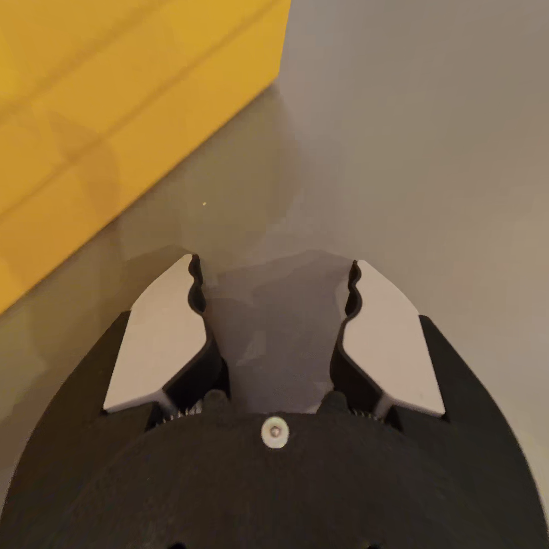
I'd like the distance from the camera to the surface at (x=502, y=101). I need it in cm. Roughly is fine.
Depth: 17 centimetres.
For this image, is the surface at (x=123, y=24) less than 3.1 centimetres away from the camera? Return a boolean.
False
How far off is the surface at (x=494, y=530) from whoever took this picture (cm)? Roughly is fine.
Roughly 4 centimetres.
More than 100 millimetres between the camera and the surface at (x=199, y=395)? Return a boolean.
False
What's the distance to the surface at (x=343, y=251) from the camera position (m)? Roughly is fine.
I'd say 0.15 metres.
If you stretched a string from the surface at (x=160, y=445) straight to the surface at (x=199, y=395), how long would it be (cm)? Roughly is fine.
I'd say 2 centimetres.
